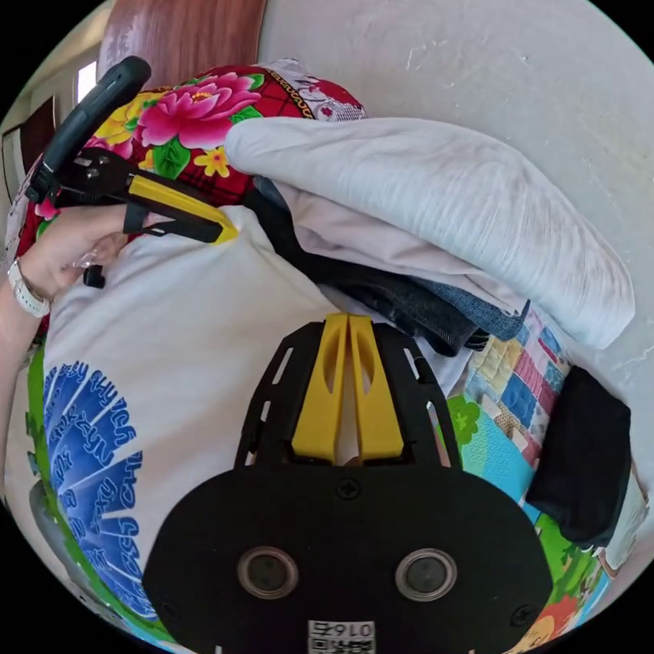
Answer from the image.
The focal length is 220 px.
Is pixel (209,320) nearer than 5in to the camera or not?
No.

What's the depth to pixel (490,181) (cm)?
11.7cm.

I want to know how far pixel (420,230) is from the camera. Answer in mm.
135mm.

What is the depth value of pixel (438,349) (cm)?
18.1cm.

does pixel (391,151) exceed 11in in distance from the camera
No.

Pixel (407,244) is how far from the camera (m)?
0.152m.

